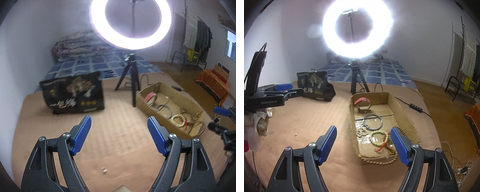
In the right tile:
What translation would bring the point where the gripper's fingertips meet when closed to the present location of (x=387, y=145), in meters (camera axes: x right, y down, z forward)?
(0.070, 0.088, 0.104)

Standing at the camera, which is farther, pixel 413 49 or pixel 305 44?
pixel 413 49

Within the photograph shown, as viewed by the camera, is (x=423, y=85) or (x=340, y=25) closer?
(x=340, y=25)

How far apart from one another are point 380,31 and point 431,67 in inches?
67.36

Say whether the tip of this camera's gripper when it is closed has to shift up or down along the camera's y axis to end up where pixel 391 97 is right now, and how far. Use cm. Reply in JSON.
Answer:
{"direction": "up", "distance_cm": 5.9}

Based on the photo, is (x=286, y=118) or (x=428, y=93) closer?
(x=286, y=118)

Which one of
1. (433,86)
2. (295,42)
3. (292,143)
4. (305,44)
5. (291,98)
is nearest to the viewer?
(292,143)

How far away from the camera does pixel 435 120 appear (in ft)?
2.42

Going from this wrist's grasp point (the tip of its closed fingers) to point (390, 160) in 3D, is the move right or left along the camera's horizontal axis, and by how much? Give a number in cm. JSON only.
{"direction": "right", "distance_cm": 5.9}

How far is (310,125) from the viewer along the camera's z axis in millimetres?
306

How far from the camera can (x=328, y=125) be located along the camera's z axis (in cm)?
31.3

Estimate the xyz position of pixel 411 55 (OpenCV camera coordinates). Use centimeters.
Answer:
(86.0, -82.3, 128.0)

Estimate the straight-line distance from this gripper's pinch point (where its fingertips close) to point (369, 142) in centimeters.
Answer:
15.4

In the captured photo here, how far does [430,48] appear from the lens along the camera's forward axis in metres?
1.07

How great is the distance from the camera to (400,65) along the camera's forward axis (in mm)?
1104

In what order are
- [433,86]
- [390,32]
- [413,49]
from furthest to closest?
1. [433,86]
2. [413,49]
3. [390,32]

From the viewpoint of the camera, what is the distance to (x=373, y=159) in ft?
0.53

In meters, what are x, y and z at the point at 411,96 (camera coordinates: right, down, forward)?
(0.285, -0.038, 0.476)

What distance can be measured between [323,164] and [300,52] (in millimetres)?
893

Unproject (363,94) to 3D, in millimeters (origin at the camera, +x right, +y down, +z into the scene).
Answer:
(1, -31, 373)

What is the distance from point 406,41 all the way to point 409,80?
1003 mm

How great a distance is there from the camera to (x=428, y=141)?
0.808 ft

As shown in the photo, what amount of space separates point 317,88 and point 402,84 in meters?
0.56

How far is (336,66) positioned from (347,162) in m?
1.02

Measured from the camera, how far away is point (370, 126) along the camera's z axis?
0.31 m

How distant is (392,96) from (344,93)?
257mm

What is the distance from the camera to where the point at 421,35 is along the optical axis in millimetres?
987
